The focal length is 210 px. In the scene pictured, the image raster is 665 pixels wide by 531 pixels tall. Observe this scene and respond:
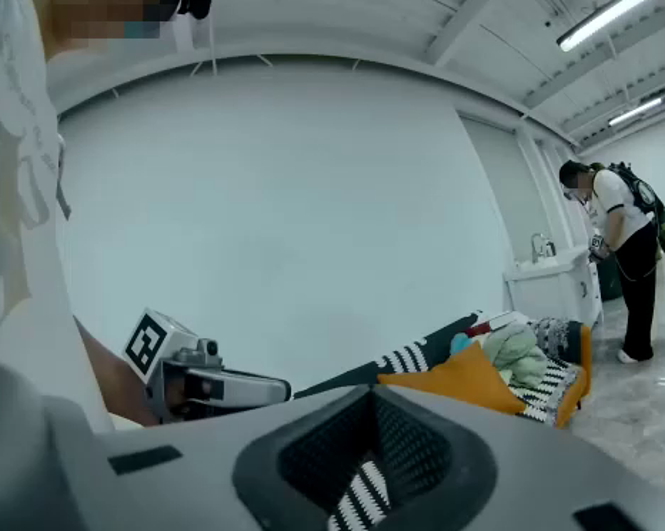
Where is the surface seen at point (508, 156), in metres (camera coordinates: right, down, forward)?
(2.296, -1.532, 2.132)

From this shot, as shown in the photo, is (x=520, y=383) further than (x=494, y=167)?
No

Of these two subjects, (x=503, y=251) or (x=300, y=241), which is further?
(x=503, y=251)

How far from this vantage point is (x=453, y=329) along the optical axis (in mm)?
1076

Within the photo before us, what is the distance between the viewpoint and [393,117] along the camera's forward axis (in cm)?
139.6

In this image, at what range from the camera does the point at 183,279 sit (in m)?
0.902

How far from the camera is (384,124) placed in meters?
1.356

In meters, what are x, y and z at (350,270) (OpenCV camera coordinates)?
(0.088, 0.025, 1.076)

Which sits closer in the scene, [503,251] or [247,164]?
[247,164]

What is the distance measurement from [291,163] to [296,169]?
0.138 feet

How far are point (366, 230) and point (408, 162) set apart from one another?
0.644 meters

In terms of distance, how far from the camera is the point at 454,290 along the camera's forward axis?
47.05 inches

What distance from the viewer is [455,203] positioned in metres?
1.356

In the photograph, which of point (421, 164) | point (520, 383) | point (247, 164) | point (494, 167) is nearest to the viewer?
point (520, 383)

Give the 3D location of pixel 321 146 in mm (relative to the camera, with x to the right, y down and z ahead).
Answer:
(-81, -698, 1196)

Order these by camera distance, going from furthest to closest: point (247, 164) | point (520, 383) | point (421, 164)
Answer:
point (421, 164)
point (247, 164)
point (520, 383)

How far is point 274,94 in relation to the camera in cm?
120.9

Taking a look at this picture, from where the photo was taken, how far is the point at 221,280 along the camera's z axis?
36.99 inches

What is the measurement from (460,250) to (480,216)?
0.421 m

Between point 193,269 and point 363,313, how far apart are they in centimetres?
81.7

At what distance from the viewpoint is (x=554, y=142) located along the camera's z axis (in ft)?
8.198

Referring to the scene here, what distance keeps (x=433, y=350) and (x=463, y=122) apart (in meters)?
2.583

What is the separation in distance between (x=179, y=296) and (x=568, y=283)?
7.011 feet
